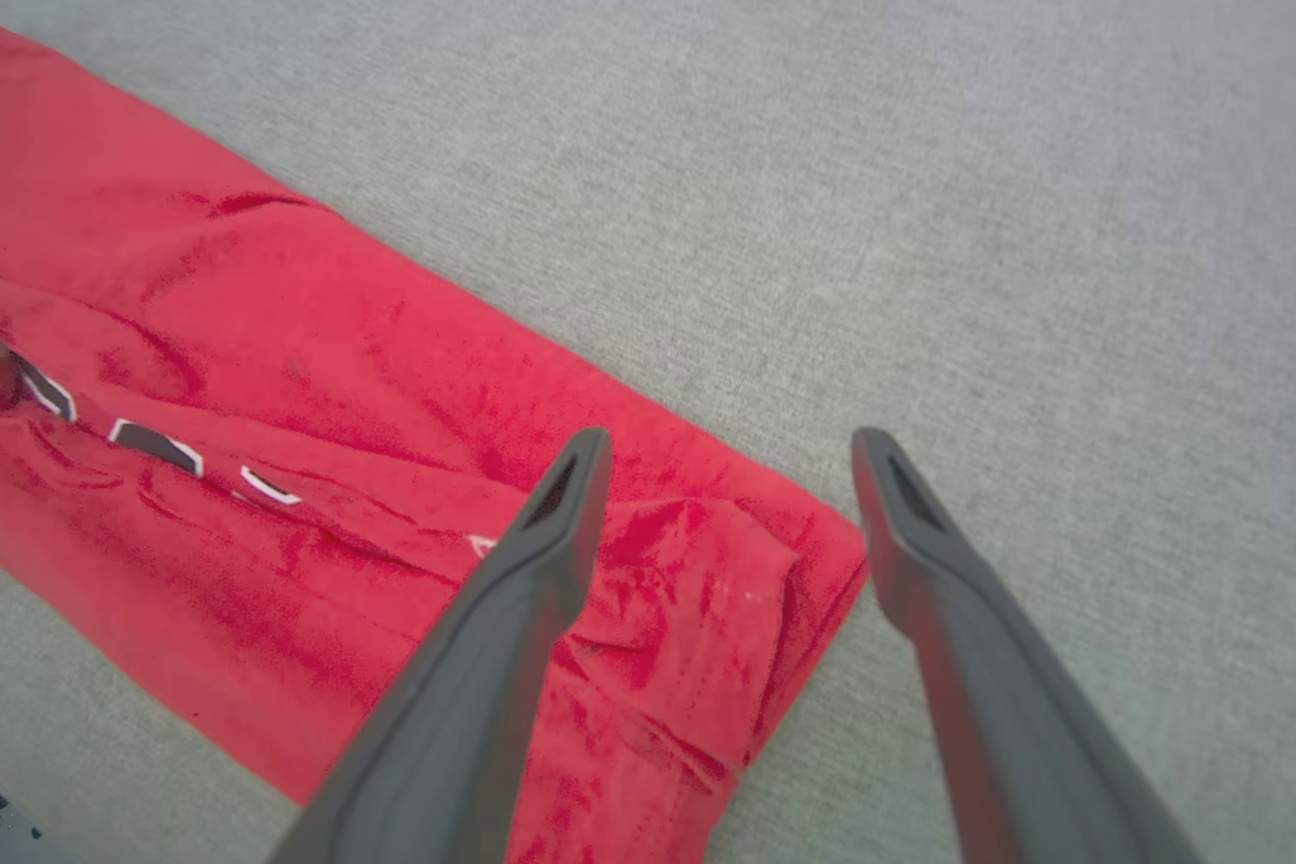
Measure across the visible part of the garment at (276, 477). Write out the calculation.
Actual size ≈ 13.9 cm
Opposite edges: (149, 693), (405, 258)
Size in pixels = √((405 - 149)² + (693 - 258)²) = 505 px
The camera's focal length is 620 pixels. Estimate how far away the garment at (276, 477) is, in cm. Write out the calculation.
Depth = focal length · actual size / size in pixels = 620 · 13.9 / 505 = 17.1 cm
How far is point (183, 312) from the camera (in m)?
0.20
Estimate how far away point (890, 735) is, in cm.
15.1
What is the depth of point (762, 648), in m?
0.14
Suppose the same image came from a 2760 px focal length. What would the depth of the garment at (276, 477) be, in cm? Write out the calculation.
Depth = focal length · actual size / size in pixels = 2760 · 13.9 / 505 = 76.0 cm
